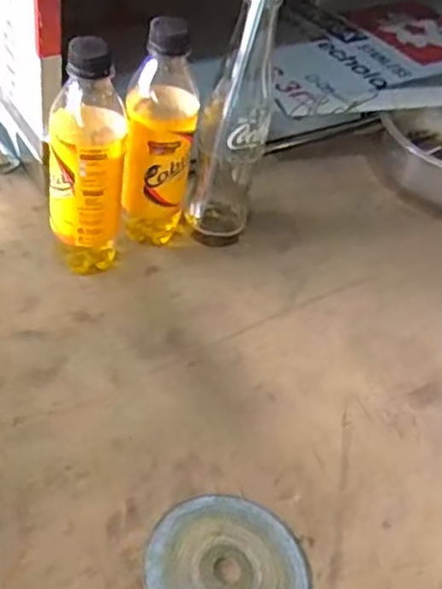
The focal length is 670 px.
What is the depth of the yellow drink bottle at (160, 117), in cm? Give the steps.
Edges: (177, 17), (142, 242)
True size ≈ 18.4 cm
Size in pixels = √((177 − 142)² + (242 − 17)²) = 228 px
Distance from the camera = focal length × true size ÷ size in pixels = 670 × 18.4 ÷ 228 = 54.1 cm
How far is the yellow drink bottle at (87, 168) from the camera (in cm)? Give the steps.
Edges: (87, 35), (87, 274)
True size ≈ 18.1 cm
Size in pixels = 274 − 35 = 239 px
Distance from the camera = focal length × true size ÷ size in pixels = 670 × 18.1 ÷ 239 = 50.7 cm
